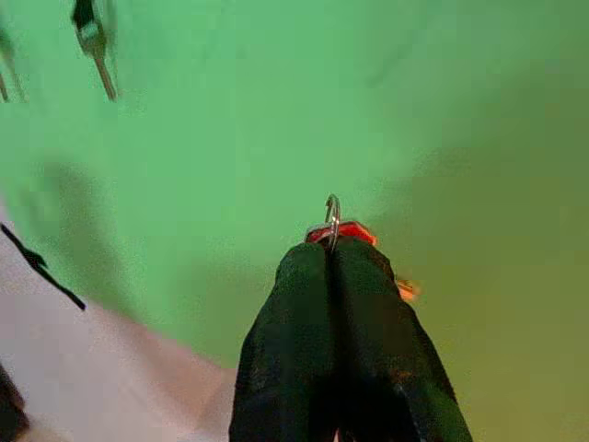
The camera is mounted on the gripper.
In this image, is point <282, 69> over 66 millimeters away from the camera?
Yes.
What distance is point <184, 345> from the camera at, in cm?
32.2
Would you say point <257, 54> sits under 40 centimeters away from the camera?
Yes.
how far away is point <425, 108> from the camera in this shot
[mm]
136
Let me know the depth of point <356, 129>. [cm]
15.3
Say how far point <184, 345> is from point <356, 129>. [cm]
25.4
